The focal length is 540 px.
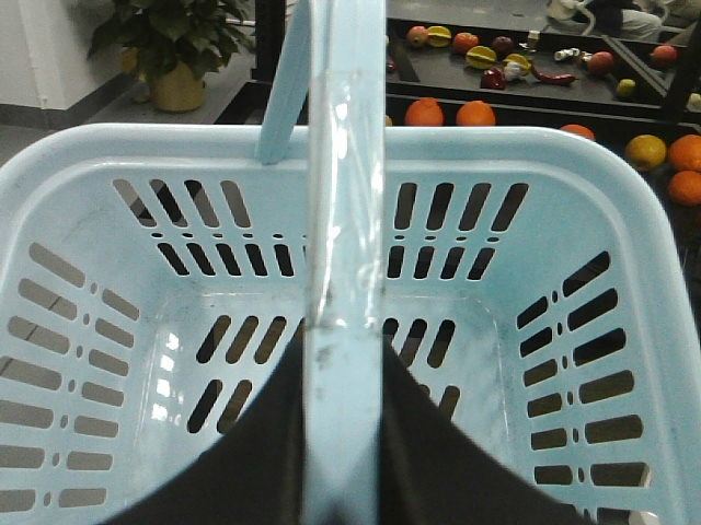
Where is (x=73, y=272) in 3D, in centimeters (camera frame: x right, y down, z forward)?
(-13.0, 1.6, 26.9)

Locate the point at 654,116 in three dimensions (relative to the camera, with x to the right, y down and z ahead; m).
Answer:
(0.818, -0.322, 1.413)

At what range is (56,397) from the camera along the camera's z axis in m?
0.247

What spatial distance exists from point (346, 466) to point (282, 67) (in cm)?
12.9

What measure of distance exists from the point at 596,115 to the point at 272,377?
1.474 meters

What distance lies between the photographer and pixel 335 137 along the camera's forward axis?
108 mm

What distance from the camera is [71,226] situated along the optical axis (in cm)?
24.8

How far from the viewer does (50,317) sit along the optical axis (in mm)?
242

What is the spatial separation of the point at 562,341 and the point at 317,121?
202 mm

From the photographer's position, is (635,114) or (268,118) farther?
(635,114)

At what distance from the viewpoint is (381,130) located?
11.1cm

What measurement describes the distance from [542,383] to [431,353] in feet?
0.243

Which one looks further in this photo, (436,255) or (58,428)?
(436,255)

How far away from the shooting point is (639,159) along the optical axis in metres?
1.247

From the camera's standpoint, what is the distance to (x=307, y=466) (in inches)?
3.26

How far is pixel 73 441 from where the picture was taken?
257 mm

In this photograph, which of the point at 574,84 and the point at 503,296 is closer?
the point at 503,296
